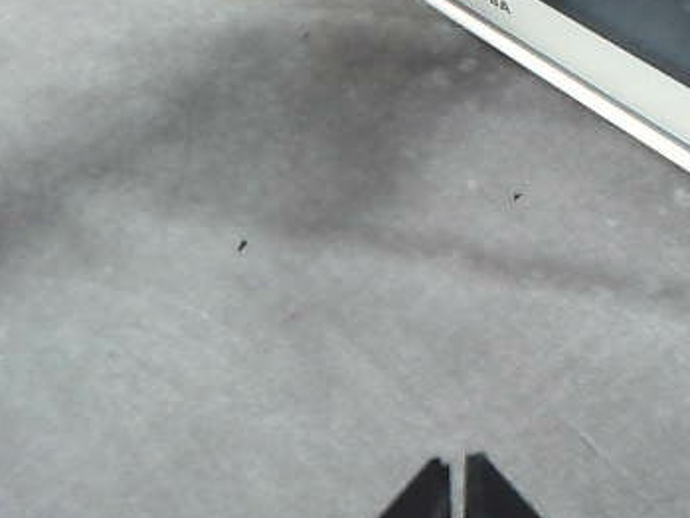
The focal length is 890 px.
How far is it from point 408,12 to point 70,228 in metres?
0.195

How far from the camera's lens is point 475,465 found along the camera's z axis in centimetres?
11.4

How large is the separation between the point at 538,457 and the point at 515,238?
95 millimetres

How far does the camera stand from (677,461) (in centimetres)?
30.5

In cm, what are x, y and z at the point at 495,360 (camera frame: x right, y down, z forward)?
(5.9, 4.0, 34.5)

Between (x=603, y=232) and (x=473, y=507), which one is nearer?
(x=473, y=507)

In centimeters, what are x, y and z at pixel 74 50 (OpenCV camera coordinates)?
(-14.4, -11.2, 50.5)

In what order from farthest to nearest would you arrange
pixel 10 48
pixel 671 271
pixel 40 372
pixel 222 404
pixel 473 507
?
pixel 10 48
pixel 40 372
pixel 222 404
pixel 671 271
pixel 473 507

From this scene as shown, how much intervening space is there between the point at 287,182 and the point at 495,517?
329mm

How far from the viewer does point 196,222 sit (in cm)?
42.3

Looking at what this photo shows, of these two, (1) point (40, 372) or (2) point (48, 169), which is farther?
(2) point (48, 169)

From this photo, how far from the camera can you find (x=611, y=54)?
13.33 inches

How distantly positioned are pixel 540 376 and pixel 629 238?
0.070m

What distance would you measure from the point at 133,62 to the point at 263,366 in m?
0.201

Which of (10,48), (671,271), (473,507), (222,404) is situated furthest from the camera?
(10,48)

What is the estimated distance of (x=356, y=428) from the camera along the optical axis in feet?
1.146

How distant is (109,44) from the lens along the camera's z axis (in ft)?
1.639

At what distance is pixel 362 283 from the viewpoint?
0.380 meters

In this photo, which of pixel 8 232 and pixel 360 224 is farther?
pixel 8 232

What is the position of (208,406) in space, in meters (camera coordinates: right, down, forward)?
(-0.055, 0.060, 0.373)

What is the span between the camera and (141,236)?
42.8cm

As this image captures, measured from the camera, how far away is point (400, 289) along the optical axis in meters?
0.373

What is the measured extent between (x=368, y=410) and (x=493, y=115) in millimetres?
148
